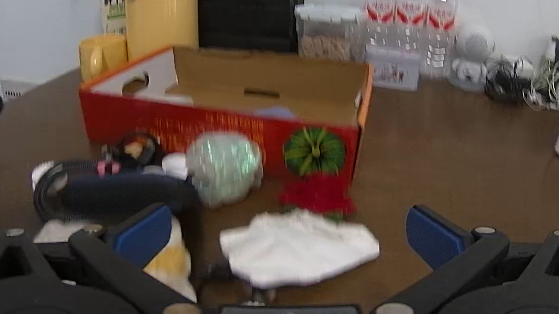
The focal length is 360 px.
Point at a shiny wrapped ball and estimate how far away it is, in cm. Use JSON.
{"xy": [224, 167], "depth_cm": 29.9}
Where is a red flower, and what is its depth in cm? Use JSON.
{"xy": [316, 196], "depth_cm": 29.0}
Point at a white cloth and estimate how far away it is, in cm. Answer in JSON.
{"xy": [299, 250], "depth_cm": 24.7}
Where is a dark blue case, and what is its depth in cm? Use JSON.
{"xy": [129, 191], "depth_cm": 18.6}
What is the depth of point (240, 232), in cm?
26.0
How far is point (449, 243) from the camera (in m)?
0.10
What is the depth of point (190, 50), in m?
0.58
